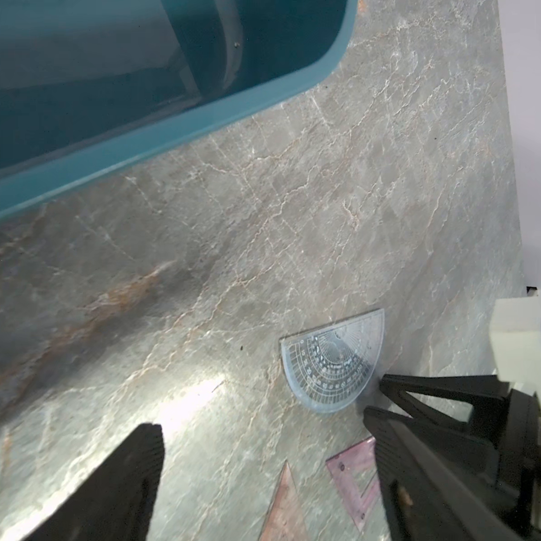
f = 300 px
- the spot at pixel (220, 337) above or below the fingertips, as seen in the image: Above.
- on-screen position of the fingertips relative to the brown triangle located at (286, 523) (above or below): Above.
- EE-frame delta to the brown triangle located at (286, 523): Right by 14 mm, then down by 123 mm, then forward by 35 mm.
